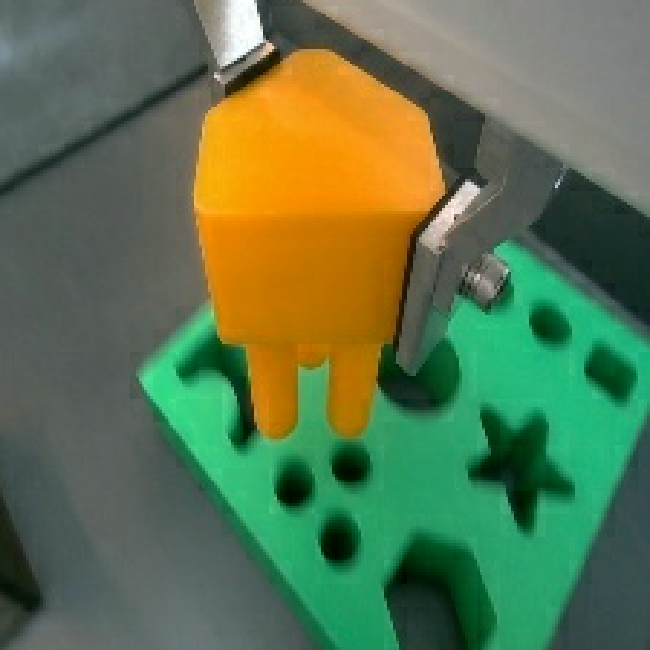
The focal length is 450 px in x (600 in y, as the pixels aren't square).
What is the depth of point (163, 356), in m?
0.274
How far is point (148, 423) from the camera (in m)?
0.310
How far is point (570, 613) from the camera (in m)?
0.256
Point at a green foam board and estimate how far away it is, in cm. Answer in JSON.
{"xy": [501, 472], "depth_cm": 28.8}
